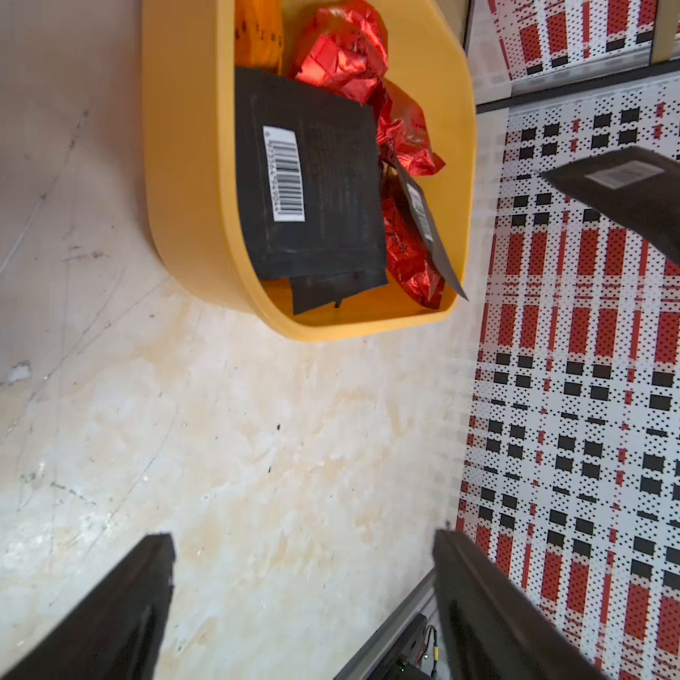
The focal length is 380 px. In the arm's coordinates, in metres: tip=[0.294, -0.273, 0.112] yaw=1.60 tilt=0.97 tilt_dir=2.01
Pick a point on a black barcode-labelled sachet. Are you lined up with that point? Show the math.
Black barcode-labelled sachet: at (283, 154)
Going straight down, the gripper lands at: (102, 449)
Gap right in the image ≈ 0.061 m
Gap up in the image ≈ 0.112 m
Image right, in the arm's axes = (cos(yaw), sin(yaw)) = (cos(1.60), sin(1.60)) = (-0.029, 1.000)
Image up, in the arm's axes = (-sin(yaw), cos(yaw)) = (-1.000, -0.029)
Move = gap right × image right + gap up × image up = 0.061 × (-0.029, 1.000) + 0.112 × (-1.000, -0.029) = (-0.114, 0.058) m
Target = tip + move = (0.294, -0.273) + (-0.114, 0.058) = (0.180, -0.215) m
Length of the move = √((-0.114)² + 0.058²) = 0.128 m
Lined up (within 0.02 m)? 0.128 ≥ 0.02, so no
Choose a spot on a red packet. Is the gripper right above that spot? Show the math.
Red packet: at (339, 50)
Going straight down, the gripper lands at: (102, 449)
Gap right in the image ≈ 0.092 m
Gap up in the image ≈ 0.160 m
Image right, in the arm's axes = (cos(yaw), sin(yaw)) = (cos(1.60), sin(1.60)) = (-0.029, 1.000)
Image up, in the arm's axes = (-sin(yaw), cos(yaw)) = (-1.000, -0.029)
Move = gap right × image right + gap up × image up = 0.092 × (-0.029, 1.000) + 0.160 × (-1.000, -0.029) = (-0.163, 0.087) m
Target = tip + move = (0.294, -0.273) + (-0.163, 0.087) = (0.131, -0.186) m
Length of the move = √((-0.163)² + 0.087²) = 0.185 m
Lined up (within 0.02 m)? 0.185 ≥ 0.02, so no
